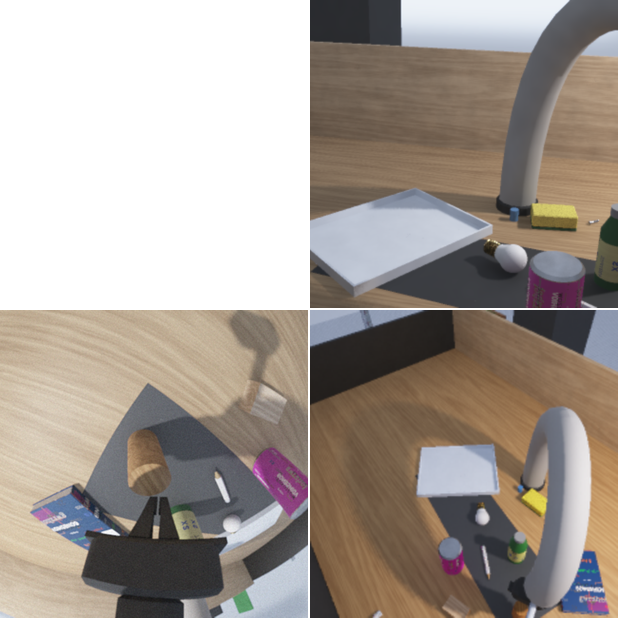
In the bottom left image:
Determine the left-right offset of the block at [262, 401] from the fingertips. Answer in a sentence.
My estimate is 12.0 cm to the right.
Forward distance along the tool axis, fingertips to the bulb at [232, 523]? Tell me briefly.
Around 8.0 cm to go.
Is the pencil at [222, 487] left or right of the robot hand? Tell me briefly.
Right, that's it.
